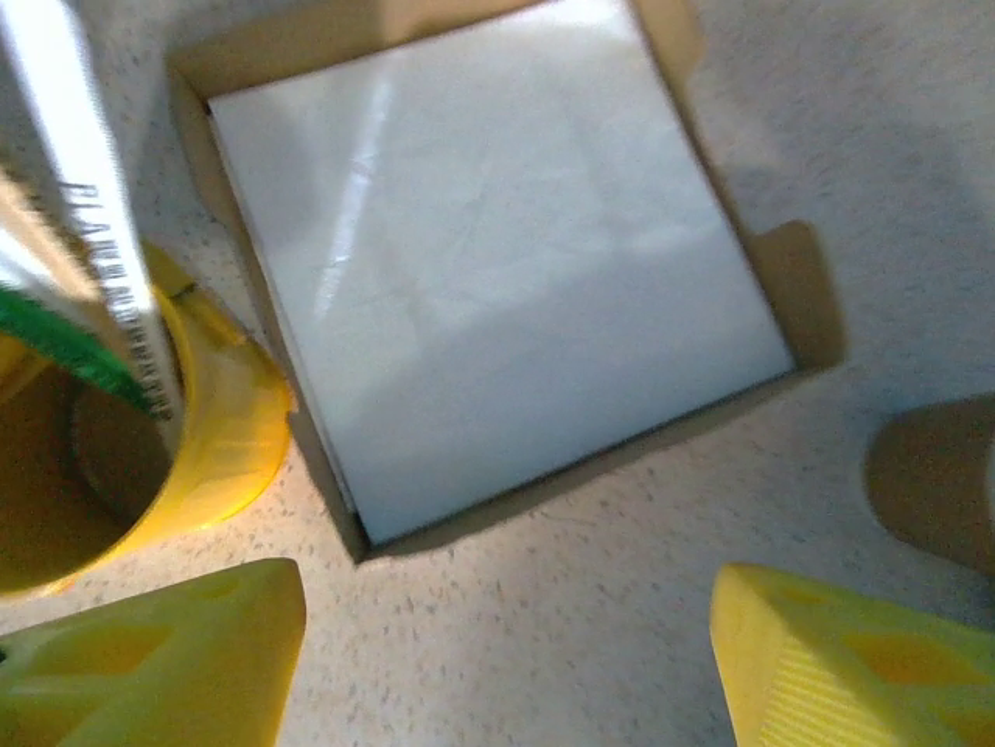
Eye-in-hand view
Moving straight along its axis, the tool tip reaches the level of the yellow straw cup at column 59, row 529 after 0.090m.
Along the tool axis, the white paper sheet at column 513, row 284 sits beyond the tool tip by 0.189m.
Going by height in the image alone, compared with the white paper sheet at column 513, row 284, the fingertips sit lower.
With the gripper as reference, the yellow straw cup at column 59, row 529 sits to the left.
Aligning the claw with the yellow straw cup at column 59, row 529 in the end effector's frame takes 0.155m to the left and 0.070m down.
